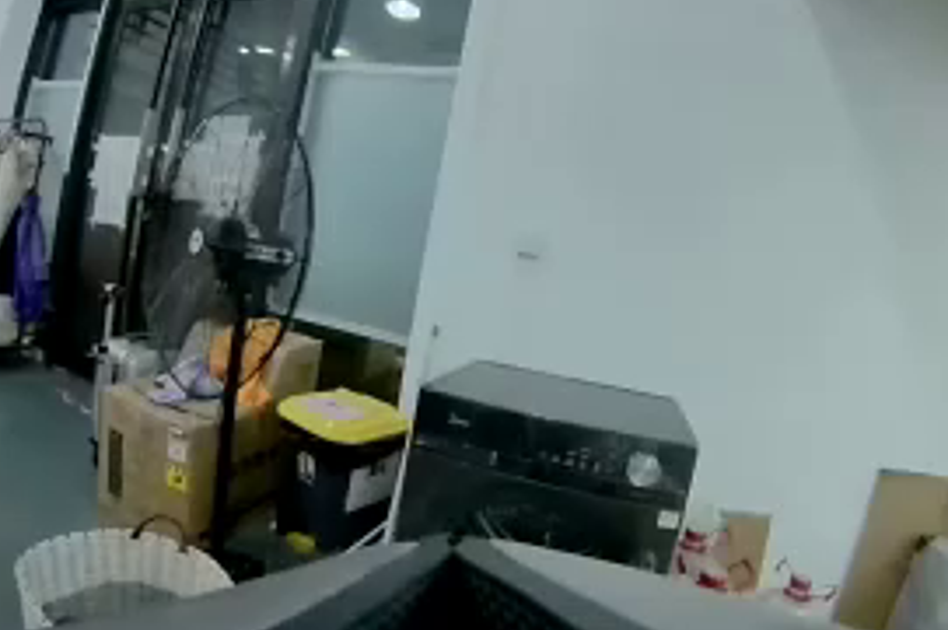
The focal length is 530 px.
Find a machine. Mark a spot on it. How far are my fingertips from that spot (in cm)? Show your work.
Where the fingertips would meet: at (422, 532), depth ≈ 10.7 cm
Machine: at (540, 460), depth ≈ 104.2 cm
Ahead = object depth − fingertip depth = 104.2 − 10.7 = 93.5 cm
Right of the fingertips ≈ 18.1 cm
Down from the fingertips ≈ 30.9 cm
Total distance = √(ahead² + right² + down²) = √(93.5² + 18.1² + 30.9²) = 100.1 cm
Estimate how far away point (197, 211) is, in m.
2.676
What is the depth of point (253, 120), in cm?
257.9
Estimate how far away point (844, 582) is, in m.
1.465
